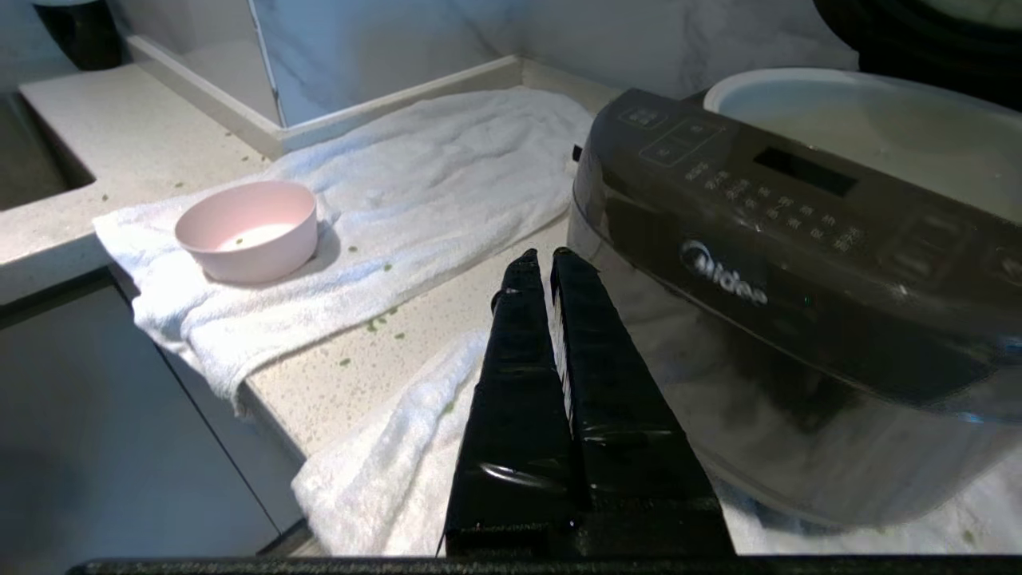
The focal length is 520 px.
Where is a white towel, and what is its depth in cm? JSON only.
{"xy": [446, 176], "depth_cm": 59.7}
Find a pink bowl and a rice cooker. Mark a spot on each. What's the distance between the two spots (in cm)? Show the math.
Pink bowl: pixel (246, 230), depth ~ 49.8 cm
Rice cooker: pixel (782, 272), depth ~ 19.0 cm
Gap across the image ~ 36.2 cm
Depth gap = 49.8 - 19.0 = 30.8 cm
Distance = sqrt(gap across the image**2 + depth gap**2) = sqrt(36.2**2 + 30.8**2) = 47.5 cm
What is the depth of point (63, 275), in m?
0.503
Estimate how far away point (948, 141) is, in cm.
39.2
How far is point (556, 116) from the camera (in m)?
0.696
